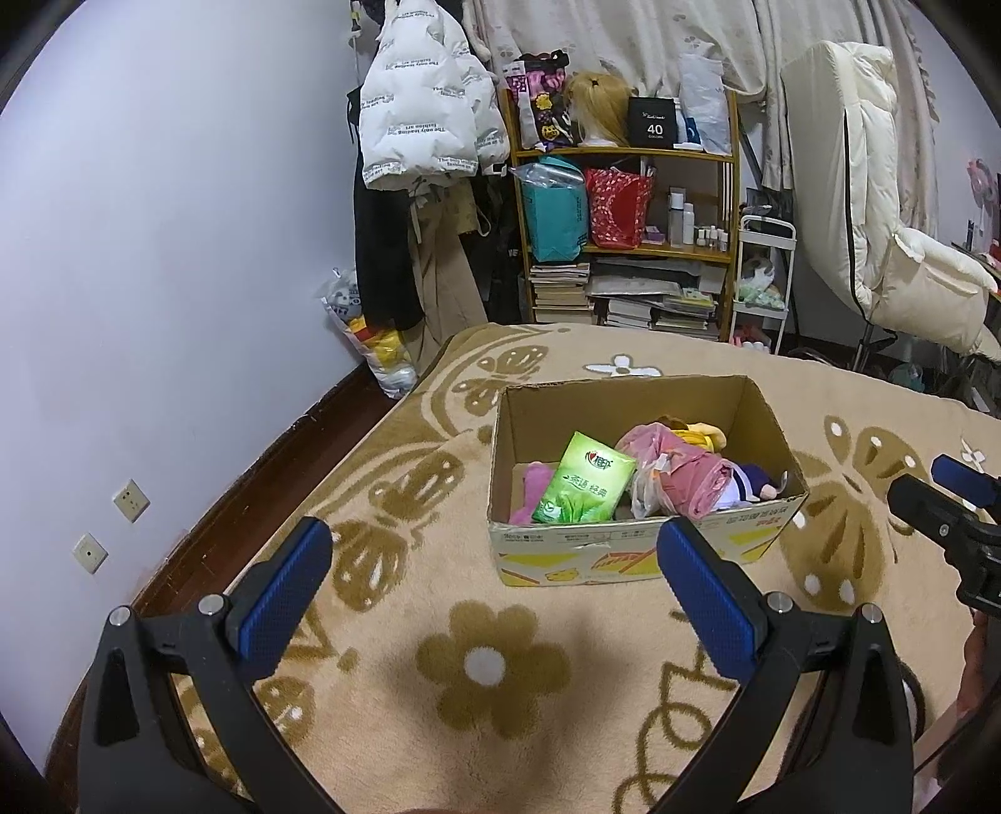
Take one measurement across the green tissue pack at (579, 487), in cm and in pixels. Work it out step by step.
Actual size ≈ 5.2 cm
Edges: (554, 475), (616, 505)
Size in the image = √((616 - 554)² + (505 - 475)²) = 69 px
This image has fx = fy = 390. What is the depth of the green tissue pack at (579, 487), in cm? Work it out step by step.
Distance from the camera = focal length × actual size / size in the image = 390 × 5.2 / 69 = 29.4 cm
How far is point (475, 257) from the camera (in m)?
1.254
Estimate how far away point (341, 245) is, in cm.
118.6
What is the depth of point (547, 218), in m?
1.056
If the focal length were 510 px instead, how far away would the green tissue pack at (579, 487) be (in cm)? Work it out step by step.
Distance from the camera = focal length × actual size / size in the image = 510 × 5.2 / 69 = 38.4 cm
